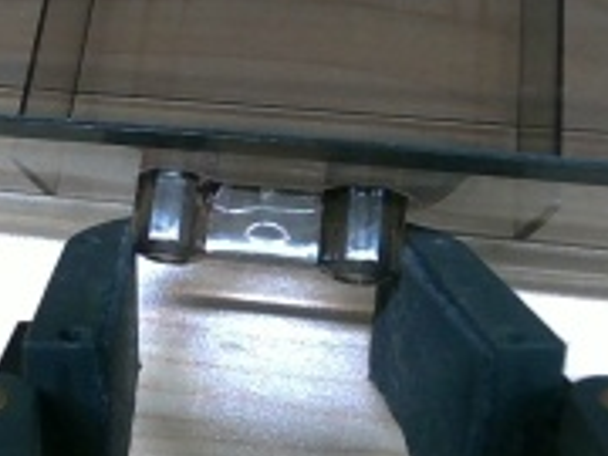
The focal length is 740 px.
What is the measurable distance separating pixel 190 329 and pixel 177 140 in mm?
44

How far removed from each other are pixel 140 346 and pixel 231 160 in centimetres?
4.5

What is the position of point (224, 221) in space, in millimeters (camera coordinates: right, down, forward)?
(-9, -1, 85)

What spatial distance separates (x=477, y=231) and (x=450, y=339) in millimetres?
28

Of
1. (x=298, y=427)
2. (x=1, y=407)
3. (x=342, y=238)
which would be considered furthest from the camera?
(x=298, y=427)

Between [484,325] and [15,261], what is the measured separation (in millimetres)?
78

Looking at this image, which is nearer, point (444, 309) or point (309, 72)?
point (444, 309)

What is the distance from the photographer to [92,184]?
0.10 meters

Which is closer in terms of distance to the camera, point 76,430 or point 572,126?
point 76,430

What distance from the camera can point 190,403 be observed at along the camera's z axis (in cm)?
11.1

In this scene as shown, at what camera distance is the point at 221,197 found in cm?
8.6

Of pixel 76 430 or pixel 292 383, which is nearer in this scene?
pixel 76 430

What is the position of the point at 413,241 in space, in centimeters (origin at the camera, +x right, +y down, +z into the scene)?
(1.3, 0.2, 9.0)

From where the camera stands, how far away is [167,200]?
0.269 ft

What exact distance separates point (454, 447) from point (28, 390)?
0.137 ft

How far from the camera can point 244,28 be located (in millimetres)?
125

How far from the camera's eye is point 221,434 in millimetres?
110

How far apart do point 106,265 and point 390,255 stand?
32 millimetres

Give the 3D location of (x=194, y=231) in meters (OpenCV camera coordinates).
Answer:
(-0.013, 0.000, 0.083)

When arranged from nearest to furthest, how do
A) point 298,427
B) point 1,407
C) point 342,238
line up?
1. point 1,407
2. point 342,238
3. point 298,427

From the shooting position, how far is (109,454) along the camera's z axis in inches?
2.70

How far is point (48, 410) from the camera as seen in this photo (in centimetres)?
6.6

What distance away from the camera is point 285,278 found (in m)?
0.12
